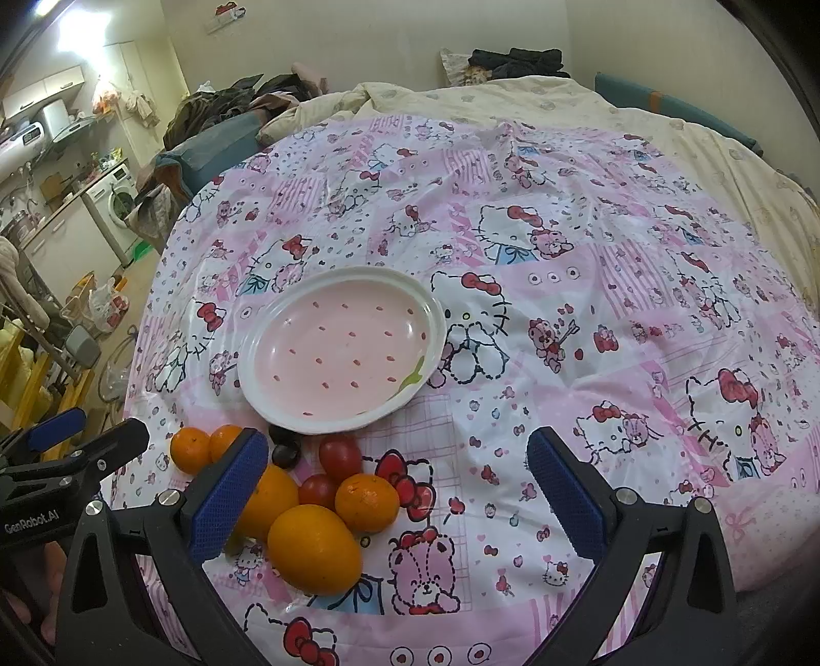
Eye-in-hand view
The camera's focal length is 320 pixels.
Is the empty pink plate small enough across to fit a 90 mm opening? no
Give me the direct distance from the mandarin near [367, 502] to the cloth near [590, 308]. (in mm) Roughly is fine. approx. 266 mm
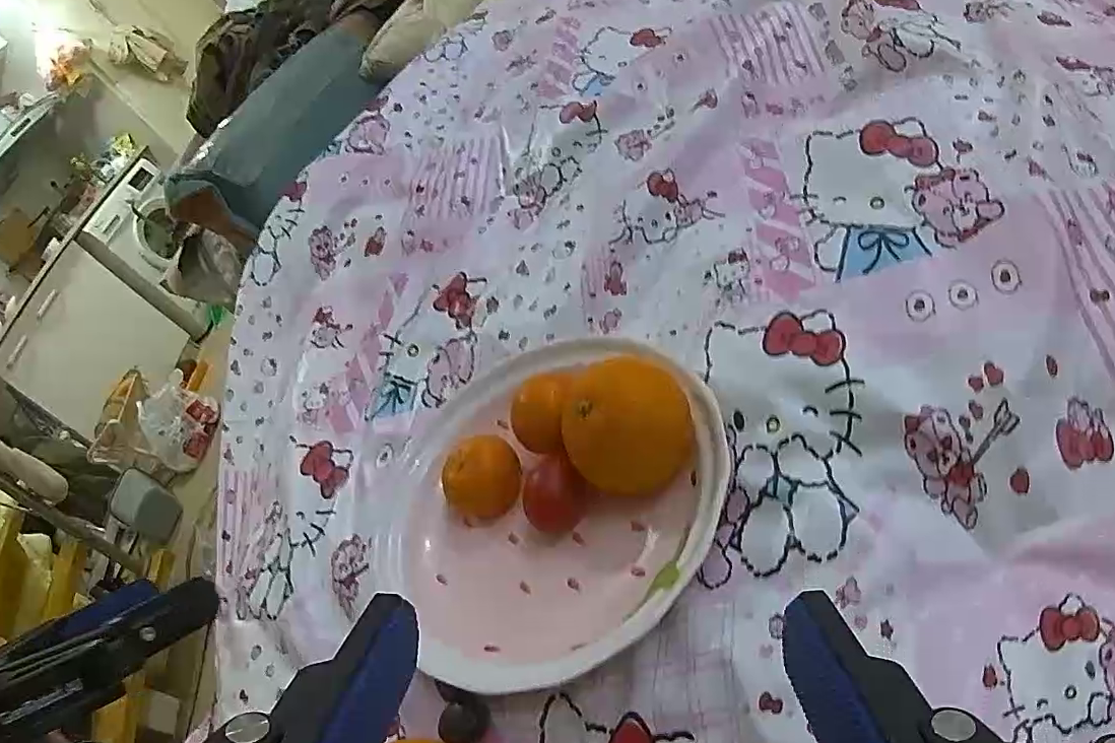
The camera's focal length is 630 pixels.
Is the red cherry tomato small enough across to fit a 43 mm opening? yes
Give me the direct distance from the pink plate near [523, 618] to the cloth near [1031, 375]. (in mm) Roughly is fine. approx. 258 mm
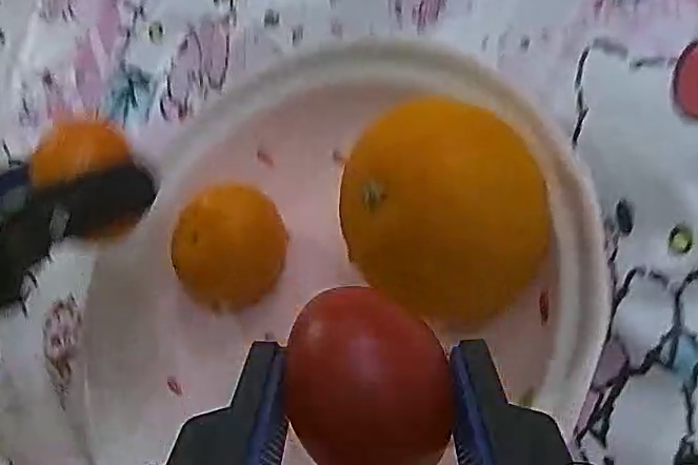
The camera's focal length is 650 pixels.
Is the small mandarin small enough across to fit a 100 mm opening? yes
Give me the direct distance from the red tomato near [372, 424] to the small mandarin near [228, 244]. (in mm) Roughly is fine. approx. 133 mm
